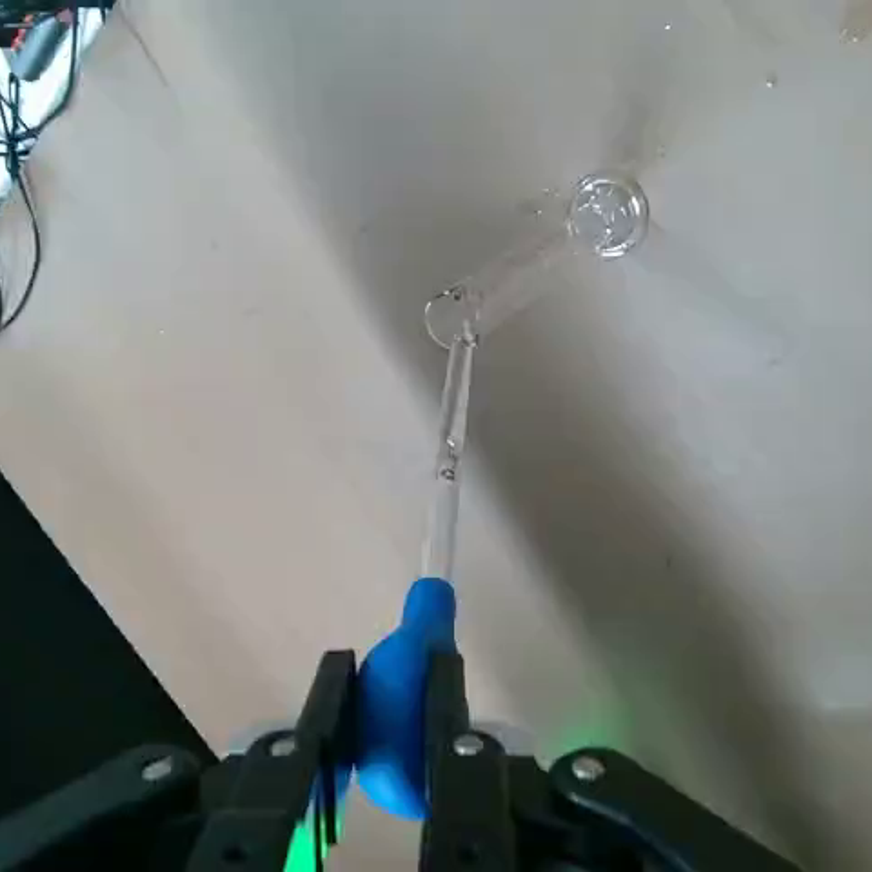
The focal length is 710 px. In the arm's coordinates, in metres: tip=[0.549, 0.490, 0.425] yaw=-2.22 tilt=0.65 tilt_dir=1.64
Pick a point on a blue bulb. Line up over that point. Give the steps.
Blue bulb: at (402, 698)
Spot straight below the gripper: (448, 617)
Error right in the image ≈ 0.008 m, after correcting for the viewing angle (in raw pixels, the point is left of the landing spot)
Error up in the image ≈ 0.010 m, after correcting for the viewing angle (in raw pixels, the point is below the landing spot)
Image right, in the arm's axes = (cos(yaw), sin(yaw)) = (cos(-2.22), sin(-2.22)) = (-0.605, -0.797)
Image up, in the arm's axes = (-sin(yaw), cos(yaw)) = (0.797, -0.605)
Move = error right × image right + error up × image up = 0.008 × (-0.605, -0.797) + 0.010 × (0.797, -0.605) = (0.003, -0.012) m
Goal = tip + move = (0.549, 0.490) + (0.003, -0.012) = (0.552, 0.478) m
Distance to move = √(0.003² + (-0.012)²) = 0.012 m
Lined up already (within 0.02 m)? 0.012 < 0.02, so yes
